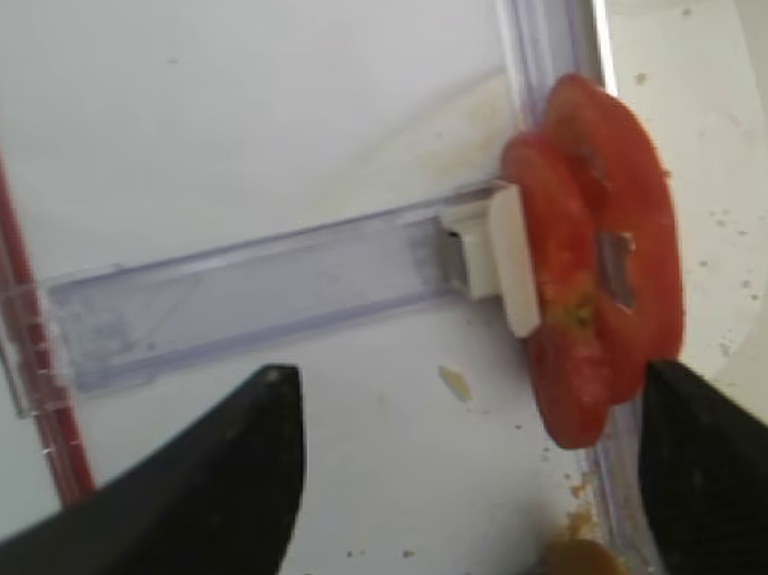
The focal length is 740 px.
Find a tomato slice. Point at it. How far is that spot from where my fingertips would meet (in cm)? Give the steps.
Where the fingertips would meet: pixel (474, 414), depth ≈ 12.1 cm
Tomato slice: pixel (568, 362), depth ≈ 19.7 cm
Forward = object depth − fingertip depth = 19.7 − 12.1 = 7.6 cm
Right of the fingertips ≈ 2.6 cm
Down from the fingertips ≈ 0.3 cm
Distance = √(forward² + right² + down²) = √(7.6² + 2.6² + 0.3²) = 8.0 cm
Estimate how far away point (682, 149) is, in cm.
24.7
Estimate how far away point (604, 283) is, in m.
0.194
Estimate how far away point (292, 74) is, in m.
0.227
